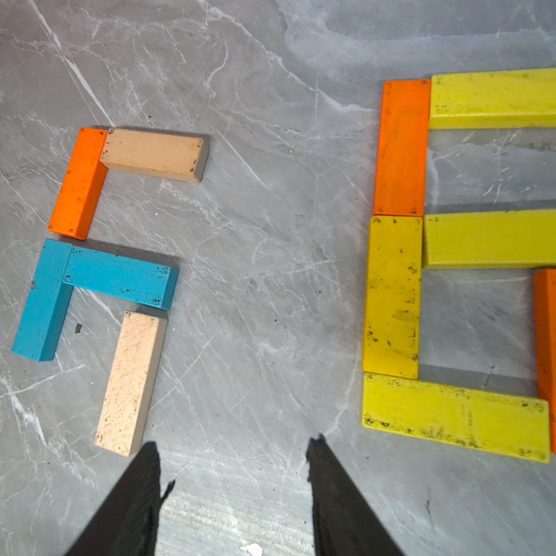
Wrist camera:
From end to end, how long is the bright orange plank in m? 0.089
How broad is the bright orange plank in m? 0.032
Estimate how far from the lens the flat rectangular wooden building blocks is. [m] 0.188
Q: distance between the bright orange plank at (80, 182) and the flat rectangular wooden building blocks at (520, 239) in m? 0.310
